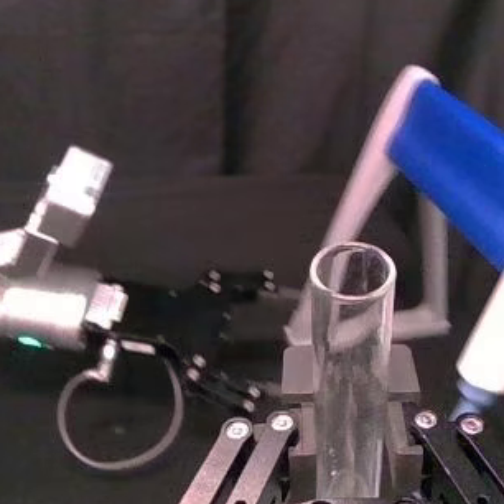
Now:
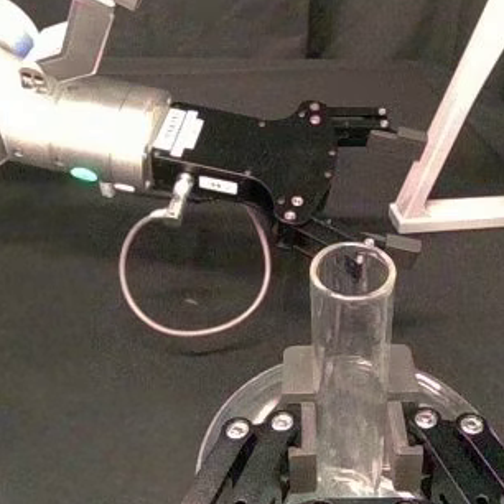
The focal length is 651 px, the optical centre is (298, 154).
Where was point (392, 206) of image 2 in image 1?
[286, 329]
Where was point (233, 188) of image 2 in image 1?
[149, 349]
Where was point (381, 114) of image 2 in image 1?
[266, 276]
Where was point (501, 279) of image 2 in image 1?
hidden
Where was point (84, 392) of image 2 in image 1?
out of view
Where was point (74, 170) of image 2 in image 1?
[21, 338]
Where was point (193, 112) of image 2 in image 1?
[118, 287]
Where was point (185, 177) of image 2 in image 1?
[111, 342]
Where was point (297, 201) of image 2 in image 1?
[198, 361]
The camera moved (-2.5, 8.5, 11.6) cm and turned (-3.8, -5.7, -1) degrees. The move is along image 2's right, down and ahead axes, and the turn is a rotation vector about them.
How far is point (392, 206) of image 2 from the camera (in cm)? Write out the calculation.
Same point in image 1: (286, 329)
Lens distortion: small
Corrected for the turn = (286, 329) rotated by (3.8, 5.7, 1) degrees = (348, 284)
Shift in y = 284 - 206 = 78 px
Pixels from centre = 284 - 154 = 130 px
Depth = (focal length * move down - pixels from centre * move ahead) / shift = (651 * 8.5 - 130 * 11.6) / 78 = (5533.5 - 1508) / 78 = 4025.5 / 78 = 51.6 cm
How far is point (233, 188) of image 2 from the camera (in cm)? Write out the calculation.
Same point in image 1: (149, 349)
Lens distortion: small
Corrected for the turn = (149, 349) rotated by (3.8, 5.7, 1) degrees = (215, 298)
Shift in y = 298 - 188 = 110 px
Pixels from centre = 298 - 154 = 144 px
Depth = (focal length * move down - pixels from centre * move ahead) / shift = (651 * 8.5 - 144 * 11.6) / 110 = (5533.5 - 1670.4) / 110 = 3863.1 / 110 = 35.1 cm
